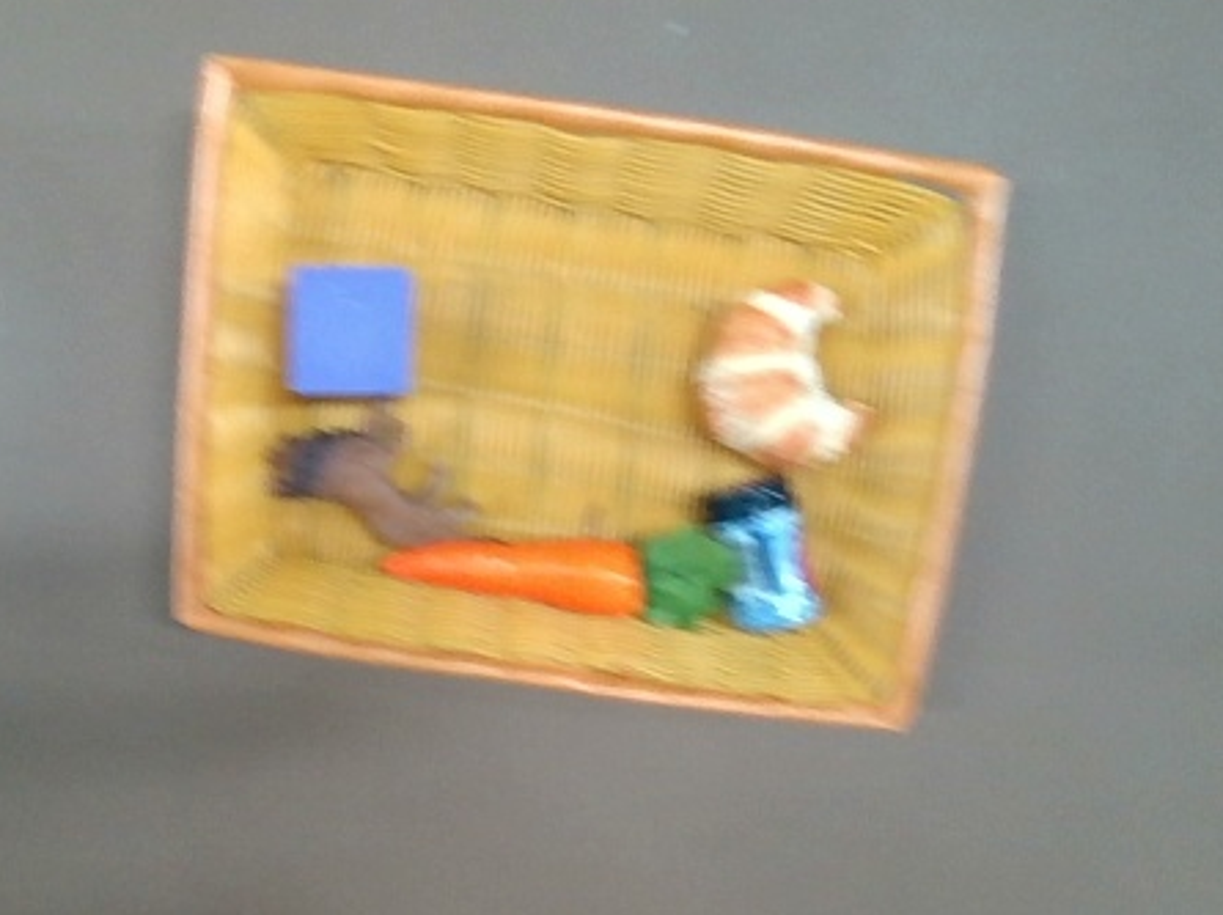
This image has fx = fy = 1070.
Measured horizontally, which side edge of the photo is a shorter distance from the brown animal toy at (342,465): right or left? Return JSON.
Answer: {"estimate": "left"}
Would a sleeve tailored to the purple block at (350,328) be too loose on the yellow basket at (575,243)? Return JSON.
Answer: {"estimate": "no"}
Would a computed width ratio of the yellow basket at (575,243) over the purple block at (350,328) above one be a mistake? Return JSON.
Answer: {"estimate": "no"}
